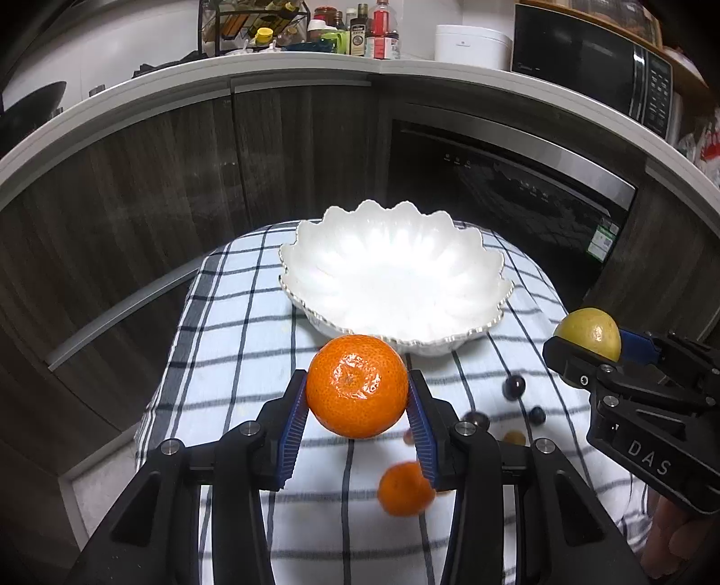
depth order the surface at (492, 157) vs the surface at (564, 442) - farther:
surface at (492, 157)
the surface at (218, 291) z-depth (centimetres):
36
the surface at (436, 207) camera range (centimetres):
66
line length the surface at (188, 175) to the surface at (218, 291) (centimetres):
24
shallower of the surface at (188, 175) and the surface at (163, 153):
surface at (163, 153)
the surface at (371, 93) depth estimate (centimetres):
55
